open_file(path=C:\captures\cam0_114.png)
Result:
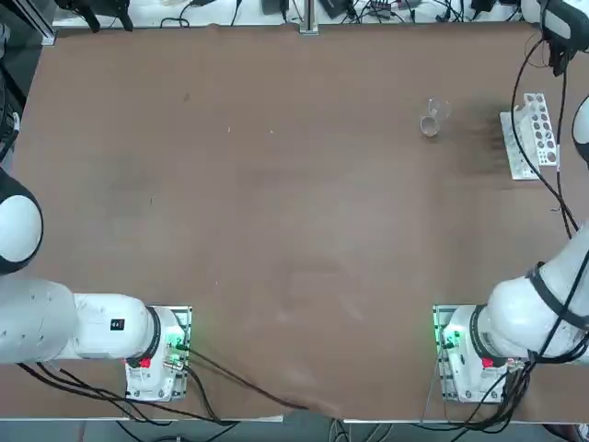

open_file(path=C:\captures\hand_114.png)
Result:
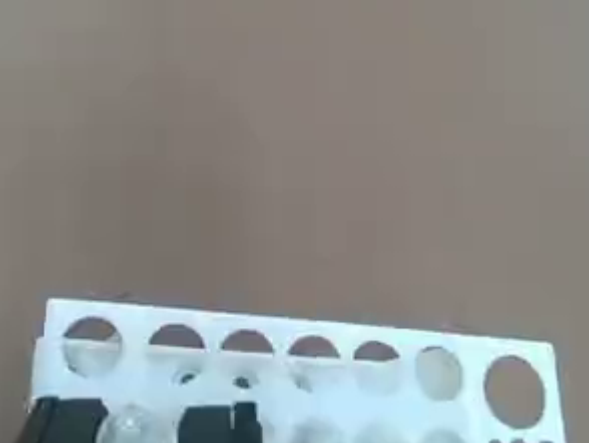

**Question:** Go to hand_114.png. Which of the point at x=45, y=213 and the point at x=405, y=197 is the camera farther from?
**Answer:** point at x=405, y=197

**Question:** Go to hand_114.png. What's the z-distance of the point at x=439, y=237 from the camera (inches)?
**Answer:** 18.5

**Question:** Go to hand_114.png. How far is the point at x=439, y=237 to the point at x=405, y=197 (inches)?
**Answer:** 1.2

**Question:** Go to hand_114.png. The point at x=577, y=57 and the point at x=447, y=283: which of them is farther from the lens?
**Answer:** point at x=577, y=57

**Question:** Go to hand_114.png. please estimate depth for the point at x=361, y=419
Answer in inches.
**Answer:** 12.3

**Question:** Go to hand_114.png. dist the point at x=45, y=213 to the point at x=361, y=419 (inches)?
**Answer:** 7.5

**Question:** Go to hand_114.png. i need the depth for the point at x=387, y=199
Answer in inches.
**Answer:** 18.3

